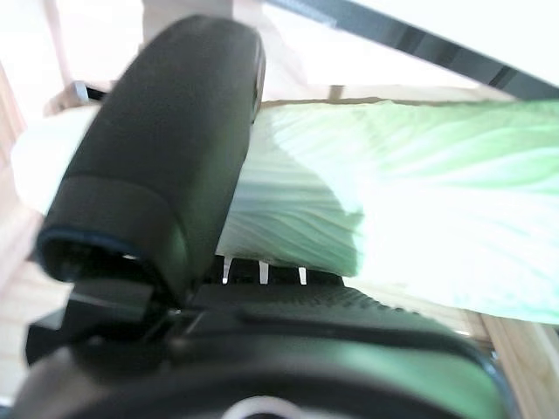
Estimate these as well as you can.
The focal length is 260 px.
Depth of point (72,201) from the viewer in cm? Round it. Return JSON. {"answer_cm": 5}
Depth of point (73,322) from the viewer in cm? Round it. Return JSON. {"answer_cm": 5}
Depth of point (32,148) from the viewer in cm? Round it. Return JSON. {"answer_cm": 12}
